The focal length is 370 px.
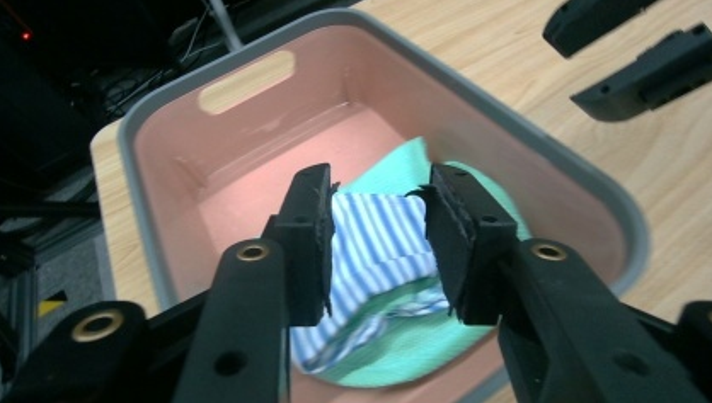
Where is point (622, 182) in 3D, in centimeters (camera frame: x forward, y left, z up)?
(25.7, -18.7, 1.3)

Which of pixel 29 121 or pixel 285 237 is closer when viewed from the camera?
pixel 285 237

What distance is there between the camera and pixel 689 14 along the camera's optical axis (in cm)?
34.2

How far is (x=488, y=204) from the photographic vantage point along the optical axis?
3.36 inches

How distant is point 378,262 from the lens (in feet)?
0.739

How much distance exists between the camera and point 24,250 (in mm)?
1171

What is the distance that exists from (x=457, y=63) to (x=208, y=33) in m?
1.802

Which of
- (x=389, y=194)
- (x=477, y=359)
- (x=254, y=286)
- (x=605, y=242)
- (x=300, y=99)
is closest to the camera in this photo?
(x=254, y=286)

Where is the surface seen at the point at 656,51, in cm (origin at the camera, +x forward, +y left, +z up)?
(11.9, -9.8, 4.9)

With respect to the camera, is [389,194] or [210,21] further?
[210,21]

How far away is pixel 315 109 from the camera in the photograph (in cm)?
33.7

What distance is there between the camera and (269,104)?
312 mm

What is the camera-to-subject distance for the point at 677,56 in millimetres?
115

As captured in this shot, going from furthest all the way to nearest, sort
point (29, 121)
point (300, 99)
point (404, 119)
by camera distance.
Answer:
point (29, 121) → point (300, 99) → point (404, 119)

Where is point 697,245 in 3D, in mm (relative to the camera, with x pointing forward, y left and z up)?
(224, -208, -27)

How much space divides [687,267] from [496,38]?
26.3 centimetres

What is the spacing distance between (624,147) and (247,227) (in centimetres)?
29.1

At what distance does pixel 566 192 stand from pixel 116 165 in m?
0.388

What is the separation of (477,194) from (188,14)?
6.992 ft

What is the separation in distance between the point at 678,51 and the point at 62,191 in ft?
5.446

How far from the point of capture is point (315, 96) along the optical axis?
32.8 cm

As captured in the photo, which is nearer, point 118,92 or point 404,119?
point 404,119

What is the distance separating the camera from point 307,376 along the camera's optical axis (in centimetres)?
21.6
